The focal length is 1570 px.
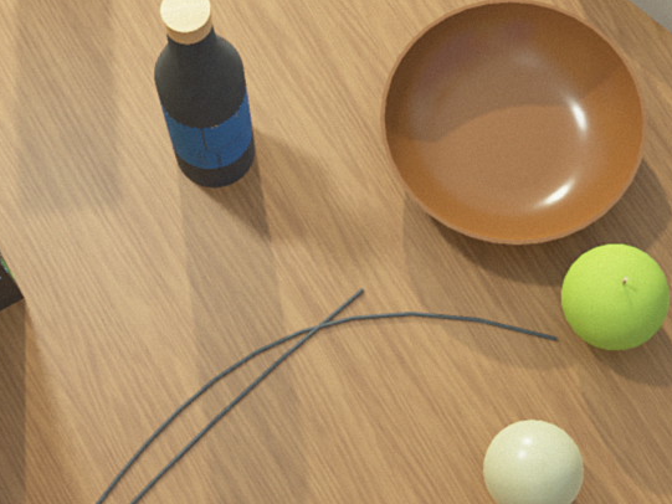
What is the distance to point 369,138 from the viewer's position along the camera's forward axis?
3.856 ft

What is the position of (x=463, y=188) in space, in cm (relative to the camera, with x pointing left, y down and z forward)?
(-9.4, -4.7, 115.8)

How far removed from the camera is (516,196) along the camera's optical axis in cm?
115.6

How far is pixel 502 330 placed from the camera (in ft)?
3.704

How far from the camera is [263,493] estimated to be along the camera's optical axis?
43.06 inches

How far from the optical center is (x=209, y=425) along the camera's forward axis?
3.627 feet

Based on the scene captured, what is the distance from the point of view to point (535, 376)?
44.04 inches

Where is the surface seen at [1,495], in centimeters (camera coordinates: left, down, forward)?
(23.3, 17.1, 109.4)

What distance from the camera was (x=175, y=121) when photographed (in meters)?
1.056

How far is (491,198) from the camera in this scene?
1155 millimetres

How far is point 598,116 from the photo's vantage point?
116.4cm
